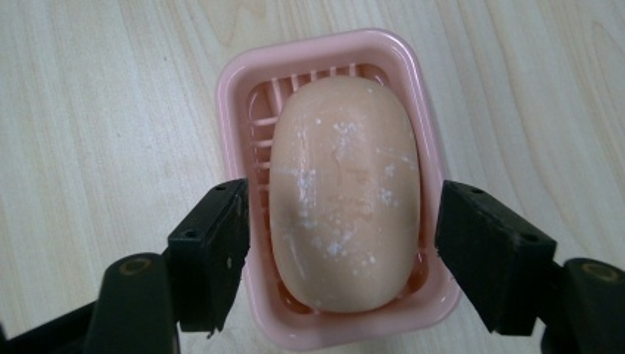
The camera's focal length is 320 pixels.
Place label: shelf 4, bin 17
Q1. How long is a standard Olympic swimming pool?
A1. 50 metres

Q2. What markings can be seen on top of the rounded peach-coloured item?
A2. It has scattered white specks and patches on its surface.

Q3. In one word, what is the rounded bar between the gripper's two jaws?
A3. Soap

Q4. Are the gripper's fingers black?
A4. Yes, they are black.

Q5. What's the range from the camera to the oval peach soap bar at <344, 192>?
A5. about 11.4 centimeters

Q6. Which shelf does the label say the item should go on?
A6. The label says it should go on shelf 4.

